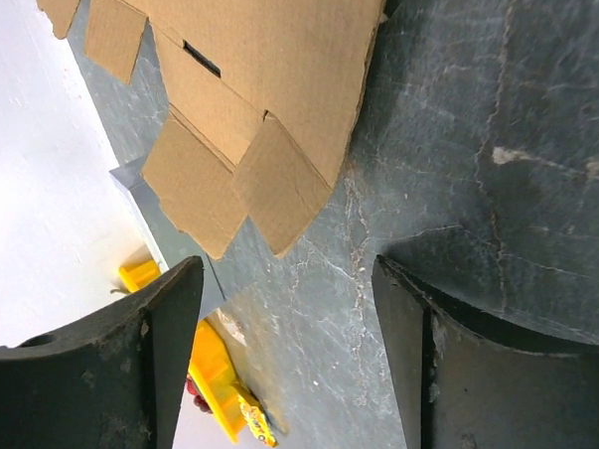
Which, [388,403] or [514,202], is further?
[388,403]

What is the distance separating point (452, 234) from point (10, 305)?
61.0cm

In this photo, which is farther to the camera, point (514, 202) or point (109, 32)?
point (109, 32)

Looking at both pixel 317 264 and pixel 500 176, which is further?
pixel 317 264

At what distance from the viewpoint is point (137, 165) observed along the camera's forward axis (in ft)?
1.016

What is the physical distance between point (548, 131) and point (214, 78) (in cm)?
13.5

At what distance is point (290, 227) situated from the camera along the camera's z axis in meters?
0.146

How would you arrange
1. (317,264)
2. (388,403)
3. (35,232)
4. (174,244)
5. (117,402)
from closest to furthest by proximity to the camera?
(117,402) → (317,264) → (388,403) → (174,244) → (35,232)

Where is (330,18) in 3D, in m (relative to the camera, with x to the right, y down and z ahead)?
(0.008, -0.053, 0.098)

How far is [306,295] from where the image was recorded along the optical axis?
22.8 cm

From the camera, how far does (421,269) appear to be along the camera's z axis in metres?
0.135

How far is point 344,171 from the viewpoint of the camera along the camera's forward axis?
13.9cm

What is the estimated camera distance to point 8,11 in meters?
0.330

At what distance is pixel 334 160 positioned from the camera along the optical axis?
12.4 cm

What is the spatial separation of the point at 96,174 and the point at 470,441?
520 mm

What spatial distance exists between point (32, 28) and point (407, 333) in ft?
1.387

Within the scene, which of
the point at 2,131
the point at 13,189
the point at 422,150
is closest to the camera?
the point at 422,150

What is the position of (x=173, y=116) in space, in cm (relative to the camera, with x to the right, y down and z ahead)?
(-7.6, -6.5, 23.0)

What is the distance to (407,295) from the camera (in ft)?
0.355

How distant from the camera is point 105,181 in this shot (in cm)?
50.7

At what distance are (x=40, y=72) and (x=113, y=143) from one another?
95 millimetres

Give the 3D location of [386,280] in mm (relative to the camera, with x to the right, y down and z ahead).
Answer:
(29, 19, 131)
